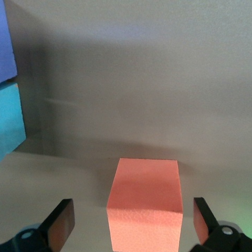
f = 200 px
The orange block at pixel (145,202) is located 13mm from the end effector's fingertips.
